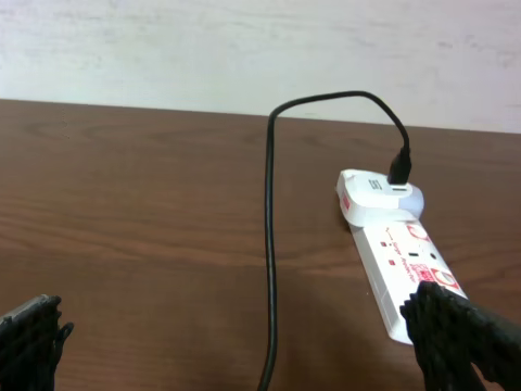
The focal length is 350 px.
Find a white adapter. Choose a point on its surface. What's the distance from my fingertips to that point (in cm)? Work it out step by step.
Where the fingertips would meet: at (222, 323), depth ≈ 9.5 cm
White adapter: at (377, 201), depth ≈ 31.1 cm
Ahead = object depth - fingertip depth = 31.1 - 9.5 = 21.6 cm
Right of the fingertips ≈ 13.6 cm
Down from the fingertips ≈ -2.8 cm
Total distance = √(ahead² + right² + down²) = √(21.6² + 13.6² + (-2.8)²) = 25.7 cm
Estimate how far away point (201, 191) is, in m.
0.402
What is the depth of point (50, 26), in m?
0.548
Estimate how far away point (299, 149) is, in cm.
49.5
